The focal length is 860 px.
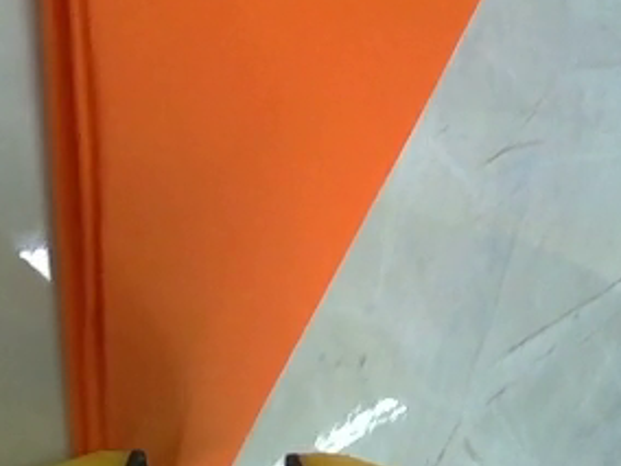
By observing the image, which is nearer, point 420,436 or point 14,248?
point 14,248

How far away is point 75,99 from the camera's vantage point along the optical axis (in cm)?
7.8

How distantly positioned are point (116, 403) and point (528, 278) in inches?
3.59

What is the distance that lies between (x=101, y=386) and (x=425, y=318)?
0.062m

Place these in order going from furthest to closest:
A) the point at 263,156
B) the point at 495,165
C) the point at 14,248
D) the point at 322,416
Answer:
the point at 495,165, the point at 322,416, the point at 263,156, the point at 14,248

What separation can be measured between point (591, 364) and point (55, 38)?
150mm

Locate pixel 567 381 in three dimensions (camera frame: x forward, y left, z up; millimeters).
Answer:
(184, -52, -30)

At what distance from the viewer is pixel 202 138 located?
91mm

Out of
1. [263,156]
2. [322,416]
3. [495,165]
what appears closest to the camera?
[263,156]

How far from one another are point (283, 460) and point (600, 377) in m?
0.105

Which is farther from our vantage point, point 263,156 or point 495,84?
point 495,84

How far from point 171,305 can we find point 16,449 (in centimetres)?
2.2

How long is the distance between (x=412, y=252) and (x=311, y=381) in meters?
0.025

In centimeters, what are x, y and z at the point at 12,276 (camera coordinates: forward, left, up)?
(7.8, 2.8, -0.4)

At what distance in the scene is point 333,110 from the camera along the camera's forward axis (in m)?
0.107

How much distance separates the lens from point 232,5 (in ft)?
0.296

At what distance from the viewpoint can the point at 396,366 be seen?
13.3 cm

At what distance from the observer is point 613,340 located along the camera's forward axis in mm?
199

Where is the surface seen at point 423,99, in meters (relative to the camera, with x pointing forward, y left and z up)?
(0.122, -0.015, 0.019)

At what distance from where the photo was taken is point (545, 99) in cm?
15.0

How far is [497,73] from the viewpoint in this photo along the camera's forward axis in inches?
5.35

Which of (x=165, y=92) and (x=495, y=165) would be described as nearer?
(x=165, y=92)

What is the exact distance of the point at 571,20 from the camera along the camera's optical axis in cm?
15.0
